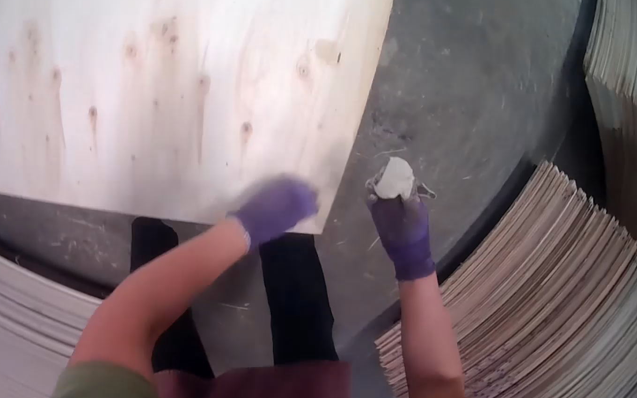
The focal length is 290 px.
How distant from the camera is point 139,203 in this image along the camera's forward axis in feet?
1.428

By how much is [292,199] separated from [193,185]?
6.61 inches

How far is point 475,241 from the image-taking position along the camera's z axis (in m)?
1.326

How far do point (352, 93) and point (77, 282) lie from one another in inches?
49.74

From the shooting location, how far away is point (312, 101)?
1.376 ft

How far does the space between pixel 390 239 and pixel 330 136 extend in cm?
18.9

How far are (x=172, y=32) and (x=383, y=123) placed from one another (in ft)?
2.120

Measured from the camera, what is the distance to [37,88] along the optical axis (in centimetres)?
26.5

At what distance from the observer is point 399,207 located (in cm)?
37.9

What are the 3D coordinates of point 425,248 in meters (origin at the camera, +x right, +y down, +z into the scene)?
(0.153, 0.069, 0.382)

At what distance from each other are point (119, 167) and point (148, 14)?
250 millimetres

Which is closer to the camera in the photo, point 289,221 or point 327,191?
point 289,221

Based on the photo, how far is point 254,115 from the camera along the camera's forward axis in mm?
408

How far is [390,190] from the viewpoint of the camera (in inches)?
13.92

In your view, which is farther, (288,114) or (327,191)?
(327,191)

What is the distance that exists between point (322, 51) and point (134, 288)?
386mm

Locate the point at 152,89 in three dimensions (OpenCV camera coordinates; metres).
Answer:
(-0.233, -0.158, 0.339)

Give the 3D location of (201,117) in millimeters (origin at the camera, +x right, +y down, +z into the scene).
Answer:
(-168, -120, 383)

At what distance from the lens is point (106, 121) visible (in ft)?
1.112

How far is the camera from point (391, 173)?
34.4 cm
